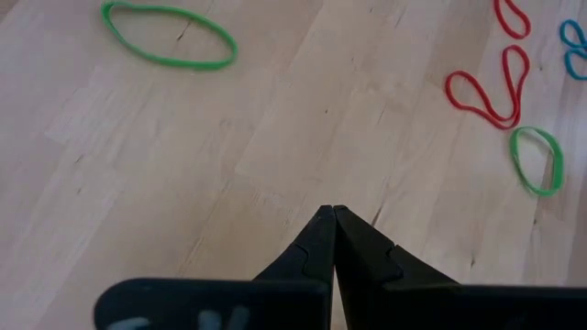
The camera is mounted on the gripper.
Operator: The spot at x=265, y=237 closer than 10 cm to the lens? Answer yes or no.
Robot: no
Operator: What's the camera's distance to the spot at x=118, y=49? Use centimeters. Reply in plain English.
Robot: The distance from the camera to the spot at x=118, y=49 comes out to 17 cm.
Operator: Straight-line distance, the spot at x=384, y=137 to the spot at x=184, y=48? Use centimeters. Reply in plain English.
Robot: The actual distance between the spot at x=384, y=137 and the spot at x=184, y=48 is close to 14 cm.
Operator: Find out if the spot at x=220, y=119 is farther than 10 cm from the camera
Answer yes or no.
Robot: yes
